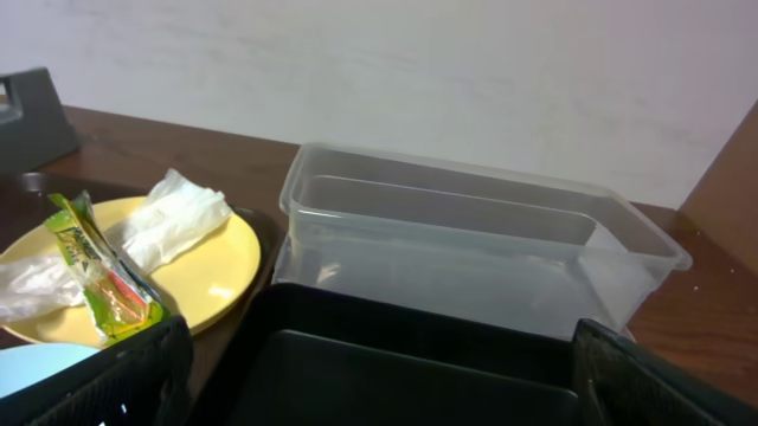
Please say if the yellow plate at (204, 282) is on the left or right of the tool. Left
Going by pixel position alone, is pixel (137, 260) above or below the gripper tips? Above
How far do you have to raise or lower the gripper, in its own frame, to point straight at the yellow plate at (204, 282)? Down: 11.7 centimeters
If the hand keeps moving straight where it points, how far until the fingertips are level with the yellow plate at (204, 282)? 19.6 centimeters
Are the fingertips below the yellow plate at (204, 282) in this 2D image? Yes
